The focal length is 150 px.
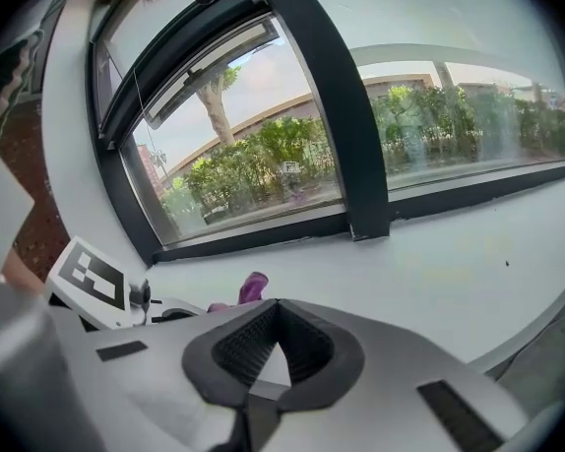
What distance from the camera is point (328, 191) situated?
385 mm

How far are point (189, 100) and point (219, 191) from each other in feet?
1.130

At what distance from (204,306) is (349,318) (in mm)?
301

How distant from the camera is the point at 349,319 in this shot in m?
0.073

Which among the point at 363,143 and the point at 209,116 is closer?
the point at 363,143

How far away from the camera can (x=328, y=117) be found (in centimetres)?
20.1

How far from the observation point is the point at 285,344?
0.091 meters

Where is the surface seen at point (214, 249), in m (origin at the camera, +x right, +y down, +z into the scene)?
(-0.223, 0.077, 0.457)

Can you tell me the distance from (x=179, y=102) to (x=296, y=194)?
54.0cm

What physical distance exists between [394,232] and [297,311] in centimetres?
28.3

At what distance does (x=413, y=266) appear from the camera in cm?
18.2

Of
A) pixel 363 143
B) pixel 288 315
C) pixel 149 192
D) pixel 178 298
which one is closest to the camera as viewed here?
pixel 288 315

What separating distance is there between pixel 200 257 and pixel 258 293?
1.275 ft

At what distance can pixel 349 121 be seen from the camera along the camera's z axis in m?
0.195

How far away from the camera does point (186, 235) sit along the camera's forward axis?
0.602 metres

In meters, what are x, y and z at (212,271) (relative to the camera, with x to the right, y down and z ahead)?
(-0.196, 0.127, 0.383)

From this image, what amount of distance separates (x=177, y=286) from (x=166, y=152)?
1.671 ft

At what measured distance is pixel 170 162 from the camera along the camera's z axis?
0.487m

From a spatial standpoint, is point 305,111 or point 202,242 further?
point 202,242

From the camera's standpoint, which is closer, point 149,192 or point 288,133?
point 288,133

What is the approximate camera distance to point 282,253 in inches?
13.62

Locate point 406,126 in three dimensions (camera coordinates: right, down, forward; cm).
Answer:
(30.5, -24.4, 26.2)

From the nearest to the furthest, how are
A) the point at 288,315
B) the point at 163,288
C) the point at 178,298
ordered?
the point at 288,315
the point at 178,298
the point at 163,288
